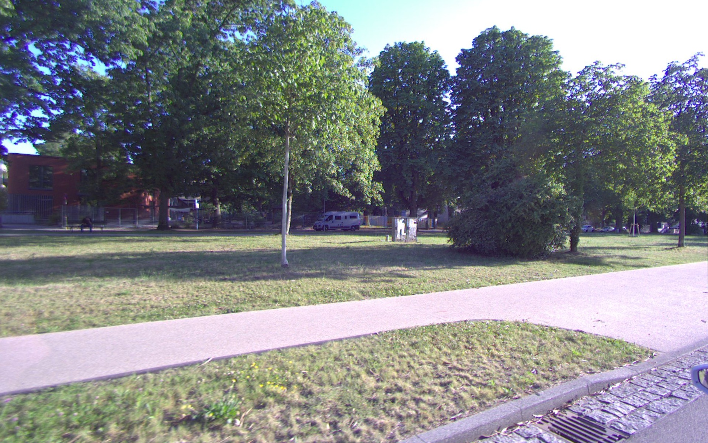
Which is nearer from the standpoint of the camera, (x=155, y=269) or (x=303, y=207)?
(x=155, y=269)

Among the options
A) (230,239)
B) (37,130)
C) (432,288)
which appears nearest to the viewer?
(432,288)

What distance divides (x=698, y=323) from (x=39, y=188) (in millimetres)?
59595

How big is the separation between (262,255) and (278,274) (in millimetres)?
3434

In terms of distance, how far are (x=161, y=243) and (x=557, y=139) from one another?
49.6ft

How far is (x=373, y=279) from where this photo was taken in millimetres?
7650

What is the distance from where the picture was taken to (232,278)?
683 cm

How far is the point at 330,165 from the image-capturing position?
53.8 feet

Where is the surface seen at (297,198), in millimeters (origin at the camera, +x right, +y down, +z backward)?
(-8529, -3523, -52017)

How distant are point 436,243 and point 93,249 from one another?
12.8m

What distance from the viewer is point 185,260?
9.18 meters

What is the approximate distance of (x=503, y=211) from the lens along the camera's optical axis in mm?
12254

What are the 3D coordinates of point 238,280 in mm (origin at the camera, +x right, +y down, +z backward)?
(-2178, 994, -6652)

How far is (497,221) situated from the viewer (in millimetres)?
12631

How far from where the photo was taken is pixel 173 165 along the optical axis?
26675 millimetres

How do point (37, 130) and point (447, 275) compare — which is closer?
point (447, 275)

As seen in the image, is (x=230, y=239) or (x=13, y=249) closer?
(x=13, y=249)

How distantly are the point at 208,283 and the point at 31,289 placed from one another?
2.46m

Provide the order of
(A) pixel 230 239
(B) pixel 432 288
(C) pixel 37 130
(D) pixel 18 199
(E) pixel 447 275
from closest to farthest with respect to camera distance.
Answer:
(B) pixel 432 288
(E) pixel 447 275
(A) pixel 230 239
(C) pixel 37 130
(D) pixel 18 199

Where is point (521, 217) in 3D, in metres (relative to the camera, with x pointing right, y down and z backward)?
(5.40, -0.20, -11.90)

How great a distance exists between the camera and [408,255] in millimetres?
11253

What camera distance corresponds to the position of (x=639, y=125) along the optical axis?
11217mm

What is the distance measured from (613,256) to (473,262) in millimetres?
6956
